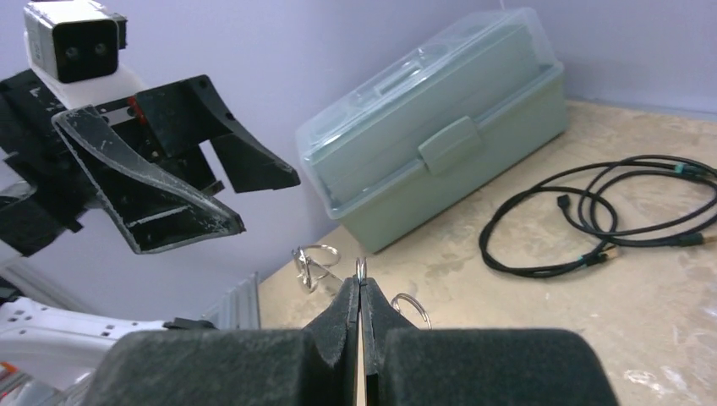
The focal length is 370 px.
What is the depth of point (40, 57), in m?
0.23
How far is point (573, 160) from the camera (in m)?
0.55
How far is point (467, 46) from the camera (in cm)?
52.8
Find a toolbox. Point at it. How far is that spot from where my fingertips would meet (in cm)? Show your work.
Where the fingertips would meet: at (360, 273), depth ≈ 14.8 cm
Toolbox: at (459, 110), depth ≈ 54.7 cm
Ahead = object depth − fingertip depth = 54.7 − 14.8 = 39.9 cm
Right of the fingertips ≈ 14.2 cm
Down from the fingertips ≈ -17.2 cm
Total distance = √(ahead² + right² + down²) = √(39.9² + 14.2² + (-17.2)²) = 45.7 cm
